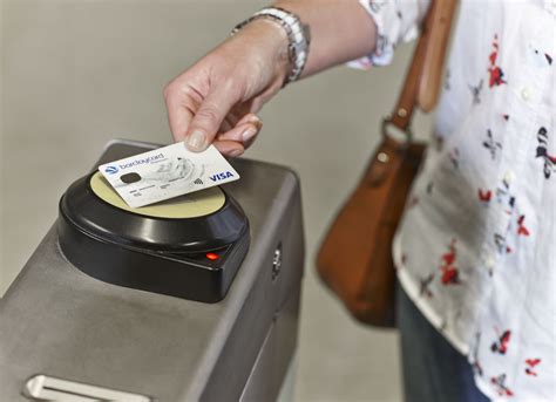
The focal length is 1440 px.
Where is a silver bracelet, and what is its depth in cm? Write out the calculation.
Position in the image: (293, 38)
Endpoints: (265, 8), (306, 62)
Apparent size = √((306 − 265)² + (62 − 8)²) = 68 px
Actual size ≈ 5.3 cm
Depth = focal length × actual size / apparent size = 1440 × 5.3 / 68 = 112.2 cm
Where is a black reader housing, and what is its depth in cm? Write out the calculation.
Position in the image: (154, 246)
Endpoints: (58, 227), (241, 260)
Apparent size = √((241 − 58)² + (260 − 227)²) = 186 px
Actual size ≈ 11.5 cm
Depth = focal length × actual size / apparent size = 1440 × 11.5 / 186 = 89.0 cm
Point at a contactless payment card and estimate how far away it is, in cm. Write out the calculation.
Position in the image: (167, 174)
Endpoints: (108, 181), (231, 167)
Apparent size = √((231 − 108)² + (181 − 167)²) = 124 px
Actual size ≈ 8.1 cm
Depth = focal length × actual size / apparent size = 1440 × 8.1 / 124 = 94.1 cm
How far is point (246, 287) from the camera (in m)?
0.92
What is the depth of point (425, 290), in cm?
128.2
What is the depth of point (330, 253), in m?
1.42
